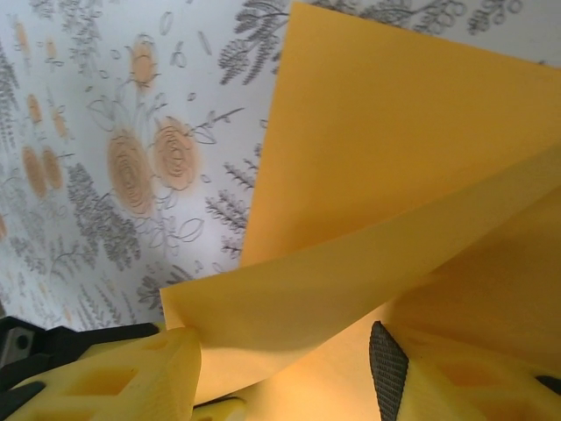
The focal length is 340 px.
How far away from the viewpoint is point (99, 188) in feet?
0.629

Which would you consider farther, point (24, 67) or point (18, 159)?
point (18, 159)

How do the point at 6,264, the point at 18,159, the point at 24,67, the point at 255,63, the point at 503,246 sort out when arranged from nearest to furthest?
the point at 503,246, the point at 255,63, the point at 24,67, the point at 18,159, the point at 6,264

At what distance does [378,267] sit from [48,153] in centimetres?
23.9

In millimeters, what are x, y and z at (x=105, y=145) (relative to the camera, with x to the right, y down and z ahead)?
(-91, -33, 173)

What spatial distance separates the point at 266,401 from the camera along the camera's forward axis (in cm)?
13.5

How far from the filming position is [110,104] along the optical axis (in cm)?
16.1

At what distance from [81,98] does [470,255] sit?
19.1 cm

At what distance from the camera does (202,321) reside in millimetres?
90

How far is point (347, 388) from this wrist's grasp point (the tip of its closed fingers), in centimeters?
3.5

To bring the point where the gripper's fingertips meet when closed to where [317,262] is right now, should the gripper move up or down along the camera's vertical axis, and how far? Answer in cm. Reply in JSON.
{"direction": "up", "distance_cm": 2.3}

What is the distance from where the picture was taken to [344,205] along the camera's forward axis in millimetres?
92

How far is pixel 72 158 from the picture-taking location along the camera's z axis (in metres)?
0.205

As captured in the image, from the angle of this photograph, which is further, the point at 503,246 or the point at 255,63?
the point at 255,63

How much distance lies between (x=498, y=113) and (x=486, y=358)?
0.163 feet

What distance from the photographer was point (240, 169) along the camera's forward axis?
117 mm

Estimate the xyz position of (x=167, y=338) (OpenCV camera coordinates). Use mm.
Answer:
(-27, 31, 81)

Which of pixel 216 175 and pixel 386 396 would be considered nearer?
pixel 386 396

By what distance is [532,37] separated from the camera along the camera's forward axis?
0.061m

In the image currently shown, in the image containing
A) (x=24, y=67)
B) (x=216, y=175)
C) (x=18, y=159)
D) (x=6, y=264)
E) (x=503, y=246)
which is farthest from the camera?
(x=6, y=264)

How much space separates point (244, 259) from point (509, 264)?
8.3 cm

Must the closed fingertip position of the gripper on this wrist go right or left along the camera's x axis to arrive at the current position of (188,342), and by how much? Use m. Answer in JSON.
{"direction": "left", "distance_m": 0.024}

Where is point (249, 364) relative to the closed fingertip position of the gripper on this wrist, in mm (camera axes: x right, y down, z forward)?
(-11, 11, 9)

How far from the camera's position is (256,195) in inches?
4.52

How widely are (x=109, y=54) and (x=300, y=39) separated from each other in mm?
104

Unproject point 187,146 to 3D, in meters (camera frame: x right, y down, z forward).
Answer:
(-0.037, -0.025, 0.132)

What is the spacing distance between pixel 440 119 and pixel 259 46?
0.182 feet
